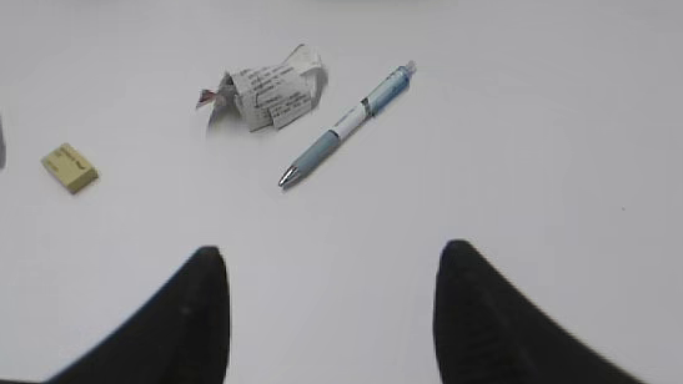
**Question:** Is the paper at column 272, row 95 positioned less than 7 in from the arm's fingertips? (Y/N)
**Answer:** N

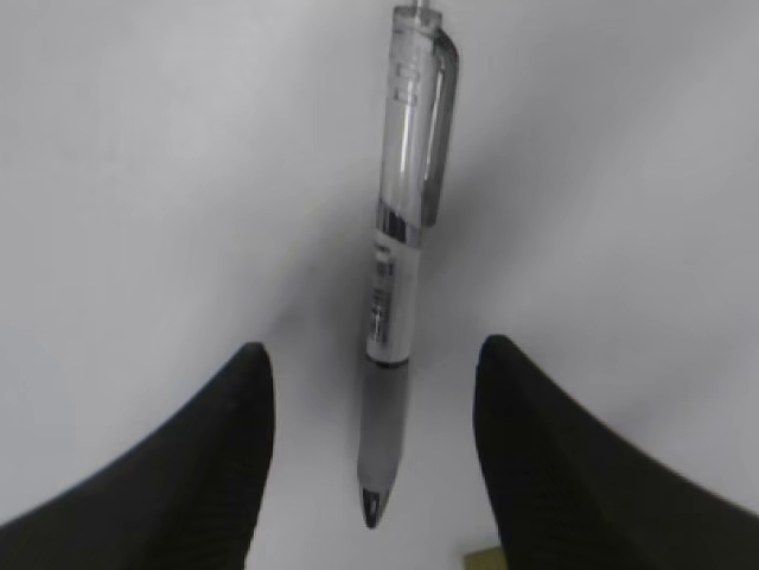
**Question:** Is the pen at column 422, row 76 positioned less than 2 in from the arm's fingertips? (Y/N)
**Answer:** N

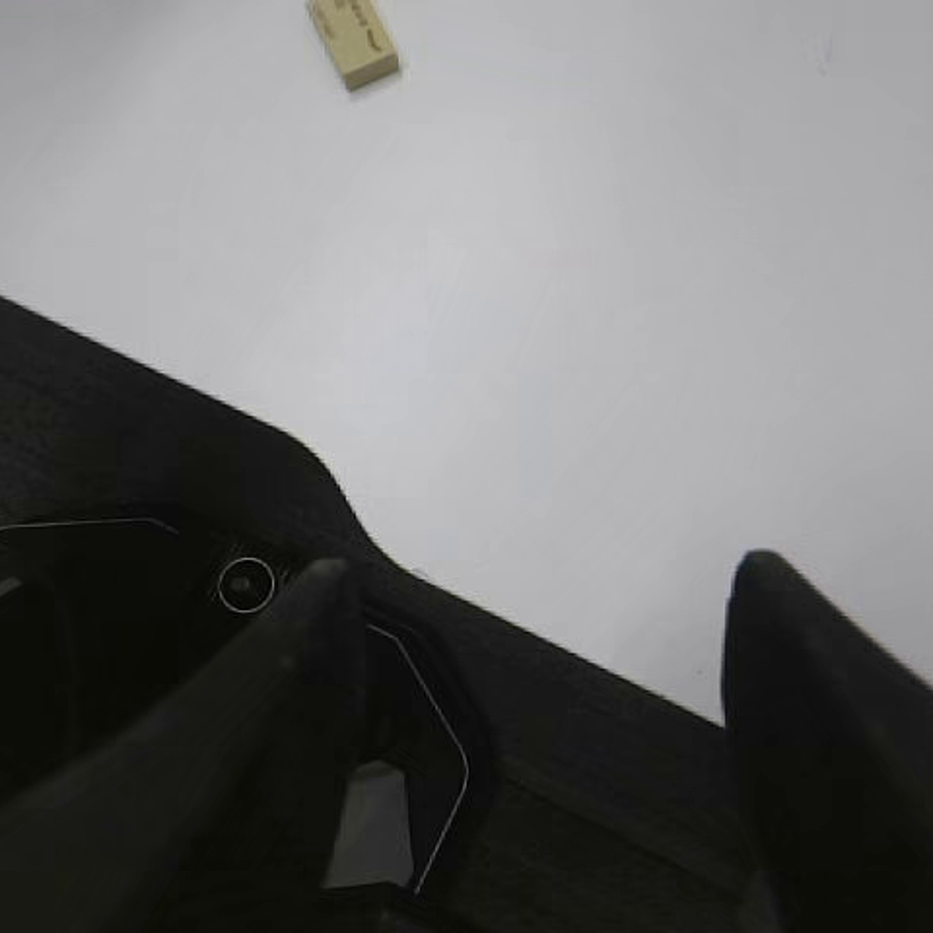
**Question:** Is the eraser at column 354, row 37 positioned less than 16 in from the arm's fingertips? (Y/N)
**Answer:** Y

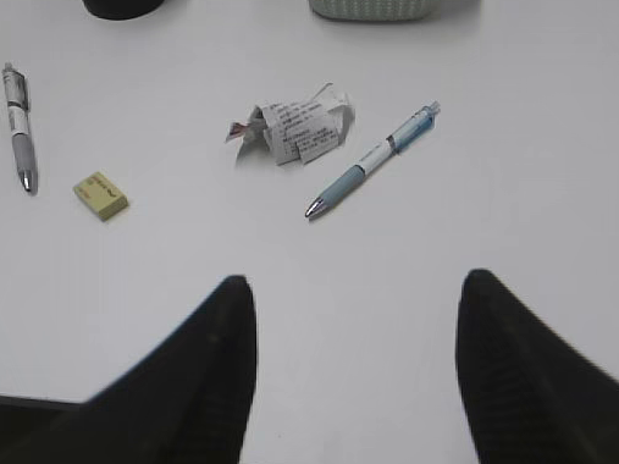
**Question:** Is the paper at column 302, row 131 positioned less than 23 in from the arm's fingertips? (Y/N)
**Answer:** Y

